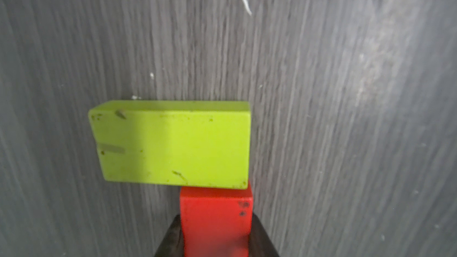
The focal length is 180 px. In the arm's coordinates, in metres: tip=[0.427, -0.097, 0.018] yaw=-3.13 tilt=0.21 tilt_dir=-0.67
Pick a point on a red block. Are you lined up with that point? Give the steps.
Red block: pixel (215, 228)
Going straight down, the gripper lands at: (212, 226)
Error right in the image ≈ 0.003 m
Error up in the image ≈ 0.014 m
Image right, in the arm's axes = (cos(yaw), sin(yaw)) = (cos(-3.13), sin(-3.13)) = (-1.000, -0.012)
Image up, in the arm's axes = (-sin(yaw), cos(yaw)) = (0.012, -1.000)
Move = error right · image right + error up · image up = 0.003 · (-1.000, -0.012) + 0.014 · (0.012, -1.000) = (-0.003, -0.014) m
Target = tip + move = (0.427, -0.097) + (-0.003, -0.014) = (0.424, -0.111) m
Distance to move = √((-0.003)² + (-0.014)²) = 0.014 m
Lined up (within 0.02 m)? 0.014 < 0.02, so yes
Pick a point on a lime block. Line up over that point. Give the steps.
Lime block: pixel (172, 143)
Going straight down, the gripper lands at: (212, 226)
Error right in the image ≈ -0.012 m
Error up in the image ≈ 0.050 m
Image right, in the arm's axes = (cos(yaw), sin(yaw)) = (cos(-3.13), sin(-3.13)) = (-1.000, -0.012)
Image up, in the arm's axes = (-sin(yaw), cos(yaw)) = (0.012, -1.000)
Move = error right · image right + error up · image up = -0.012 · (-1.000, -0.012) + 0.050 · (0.012, -1.000) = (0.013, -0.050) m
Target = tip + move = (0.427, -0.097) + (0.013, -0.050) = (0.440, -0.147) m
Distance to move = √(0.013² + (-0.050)²) = 0.052 m
Lined up before moving (within 0.02 m)? 0.052 ≥ 0.02, so no
